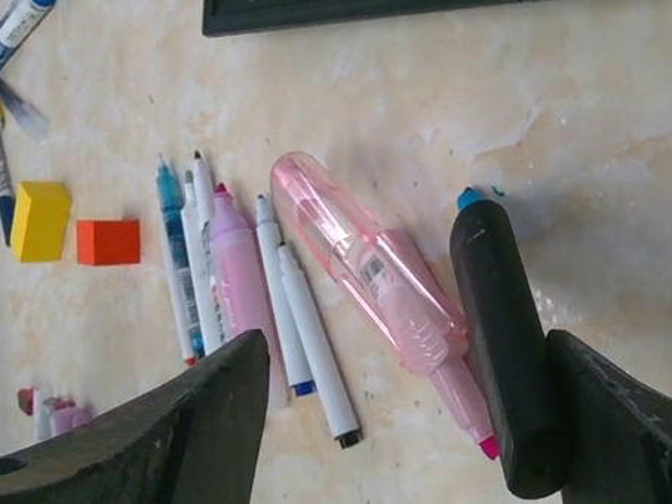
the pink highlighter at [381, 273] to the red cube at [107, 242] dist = 21.0 centimeters
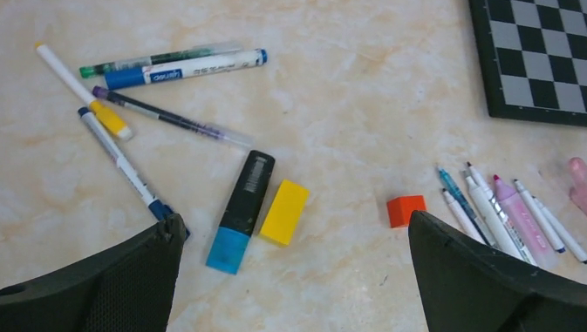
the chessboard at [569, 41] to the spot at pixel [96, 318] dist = 55.7 centimeters
